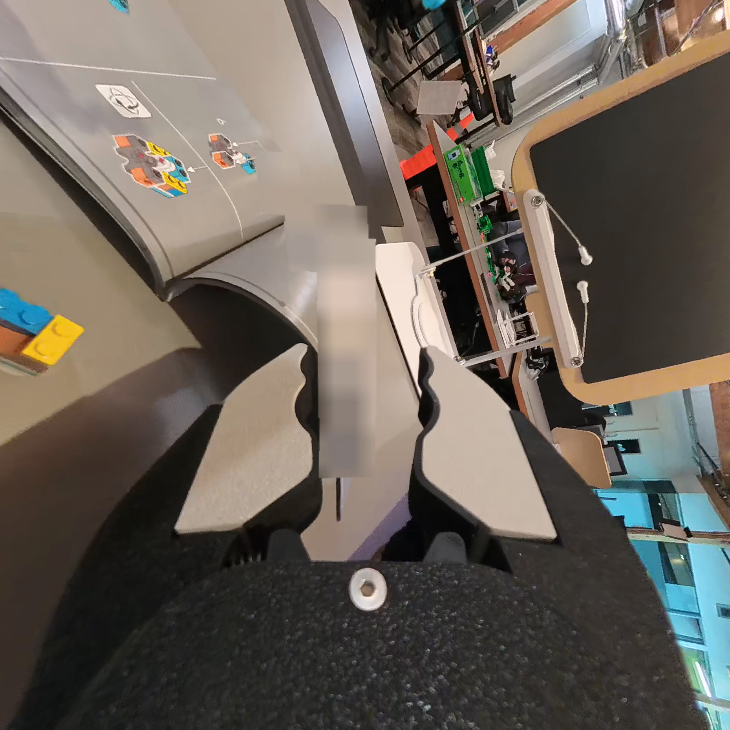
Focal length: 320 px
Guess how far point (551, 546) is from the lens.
About 0.060 meters
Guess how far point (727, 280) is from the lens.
About 0.335 meters
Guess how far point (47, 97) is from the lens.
About 0.122 meters
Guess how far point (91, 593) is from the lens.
About 0.052 meters
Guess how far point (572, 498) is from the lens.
About 0.069 meters
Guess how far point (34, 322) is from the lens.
About 0.104 meters
